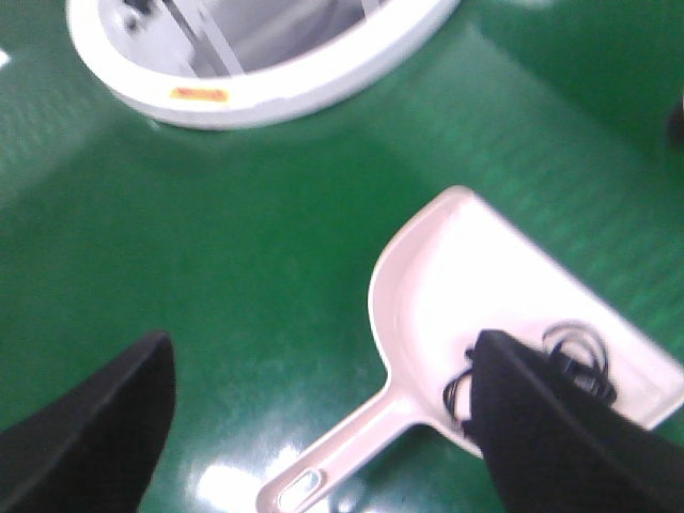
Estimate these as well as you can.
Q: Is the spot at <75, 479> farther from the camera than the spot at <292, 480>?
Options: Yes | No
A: No
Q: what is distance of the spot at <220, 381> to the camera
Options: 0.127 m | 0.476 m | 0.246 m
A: 0.476 m
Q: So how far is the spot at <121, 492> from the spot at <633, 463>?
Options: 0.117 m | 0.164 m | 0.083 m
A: 0.083 m
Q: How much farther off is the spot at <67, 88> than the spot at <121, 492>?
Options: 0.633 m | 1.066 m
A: 0.633 m
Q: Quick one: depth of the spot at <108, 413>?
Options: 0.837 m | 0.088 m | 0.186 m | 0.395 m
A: 0.088 m
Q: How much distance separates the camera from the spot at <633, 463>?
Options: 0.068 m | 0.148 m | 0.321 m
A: 0.068 m
